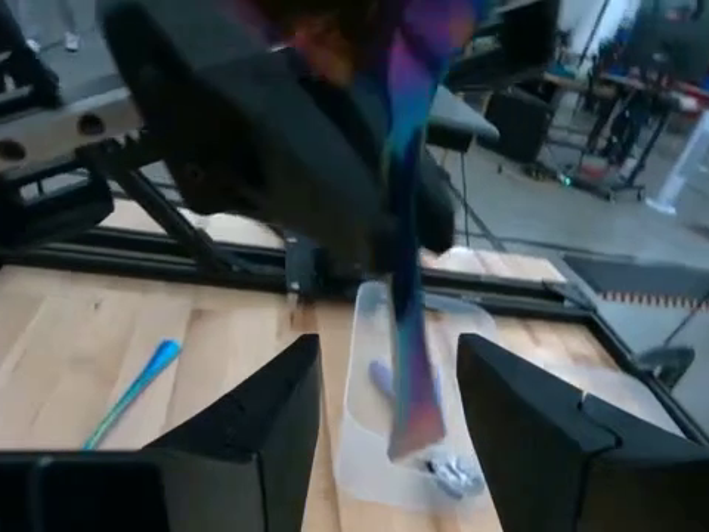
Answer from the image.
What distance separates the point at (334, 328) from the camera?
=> 1.8 ft
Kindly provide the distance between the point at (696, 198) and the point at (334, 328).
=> 18.4 ft
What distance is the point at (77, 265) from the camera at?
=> 1.7 ft
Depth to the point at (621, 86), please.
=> 14.4 ft
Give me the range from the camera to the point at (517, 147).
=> 15.2 ft
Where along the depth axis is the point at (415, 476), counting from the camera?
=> 1.3 ft
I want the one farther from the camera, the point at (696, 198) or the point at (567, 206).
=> the point at (696, 198)
